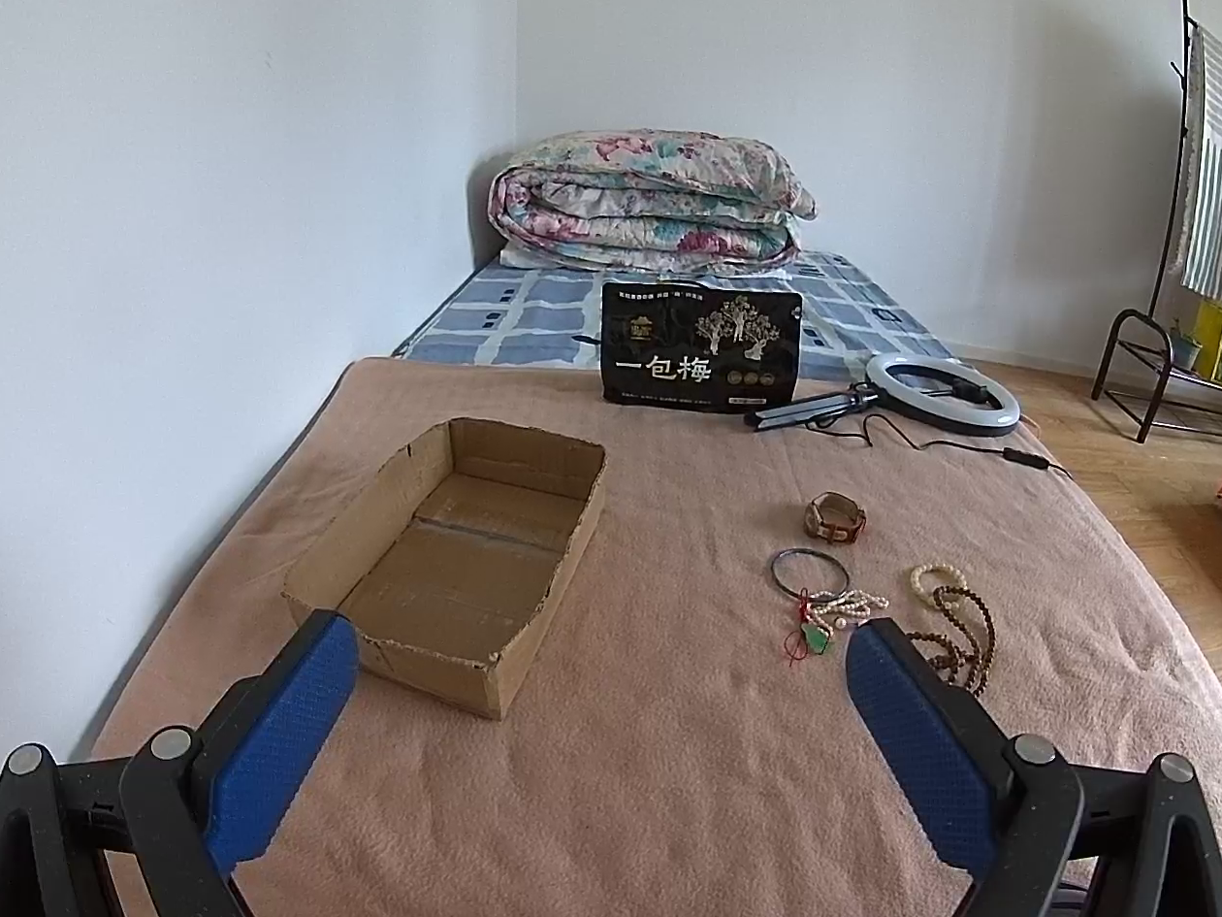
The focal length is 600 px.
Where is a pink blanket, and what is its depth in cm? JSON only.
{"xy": [672, 789], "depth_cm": 31.5}
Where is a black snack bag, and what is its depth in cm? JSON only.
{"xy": [689, 346], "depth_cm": 69.2}
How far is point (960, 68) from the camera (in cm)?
136.0
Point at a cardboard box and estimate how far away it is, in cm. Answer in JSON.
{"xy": [451, 562], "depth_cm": 47.4}
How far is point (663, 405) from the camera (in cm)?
72.8
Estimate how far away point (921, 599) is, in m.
0.443
